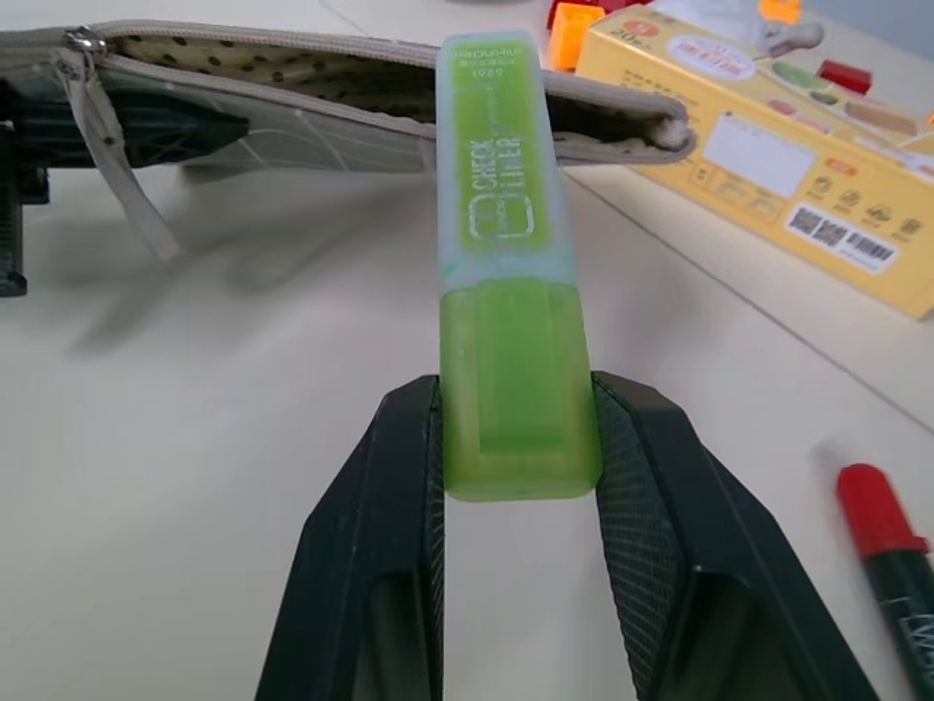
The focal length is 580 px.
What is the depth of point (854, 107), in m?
0.278
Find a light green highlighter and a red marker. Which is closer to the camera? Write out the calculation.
Light green highlighter: pixel (515, 336), depth ~ 9.4 cm
Red marker: pixel (883, 533), depth ~ 18.5 cm
Depths: 9.4 < 18.5
Closer: light green highlighter
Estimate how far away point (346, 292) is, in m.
0.238
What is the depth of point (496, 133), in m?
0.117
